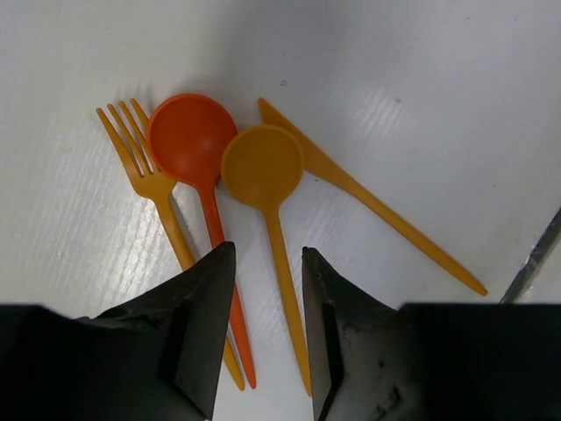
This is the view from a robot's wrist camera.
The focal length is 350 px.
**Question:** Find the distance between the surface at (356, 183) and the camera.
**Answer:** 0.191 metres.

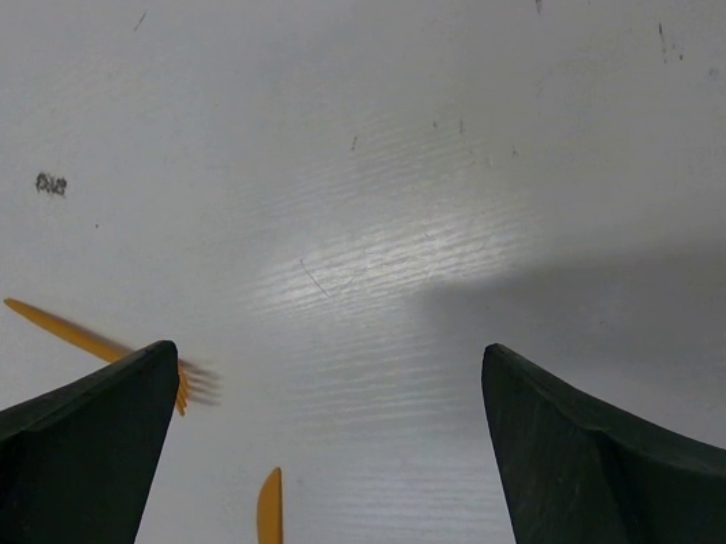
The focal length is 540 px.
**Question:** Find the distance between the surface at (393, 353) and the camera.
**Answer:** 0.229 metres.

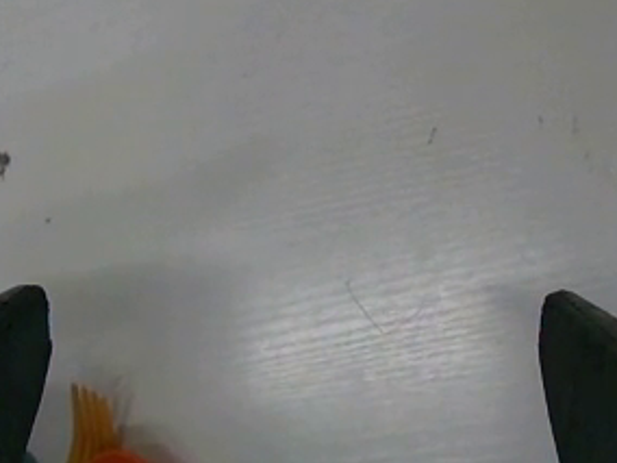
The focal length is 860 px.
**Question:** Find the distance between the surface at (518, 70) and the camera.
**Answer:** 0.269 metres.

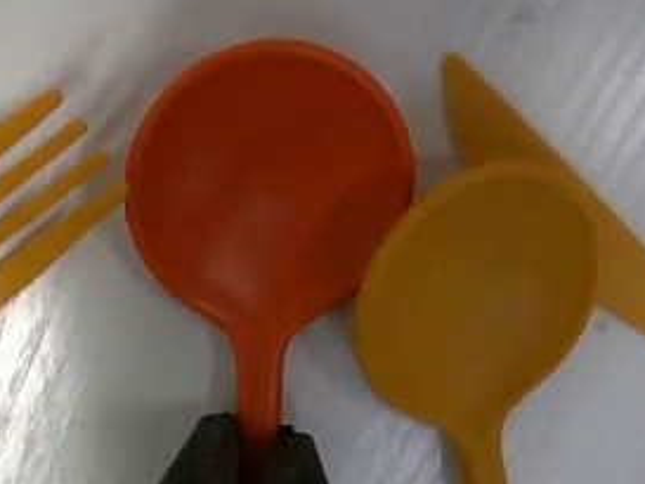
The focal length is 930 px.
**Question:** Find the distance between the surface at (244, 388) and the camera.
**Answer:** 0.142 metres.

